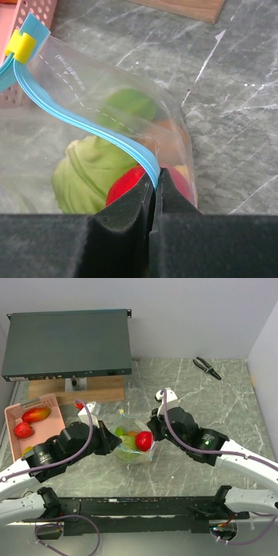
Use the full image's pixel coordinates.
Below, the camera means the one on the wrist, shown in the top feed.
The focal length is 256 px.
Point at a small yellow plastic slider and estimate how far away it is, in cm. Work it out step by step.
Pixel: (20, 46)
Endpoints: (14, 58), (27, 33)
Size in pixels = √((27 - 14)² + (58 - 33)²) = 28 px
Real size ≈ 1.4 cm
Distance from the camera = focal length × real size / size in pixels = 256 × 1.4 / 28 = 12.8 cm
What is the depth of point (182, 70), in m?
0.395
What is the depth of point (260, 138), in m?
0.352
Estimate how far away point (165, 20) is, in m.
0.422
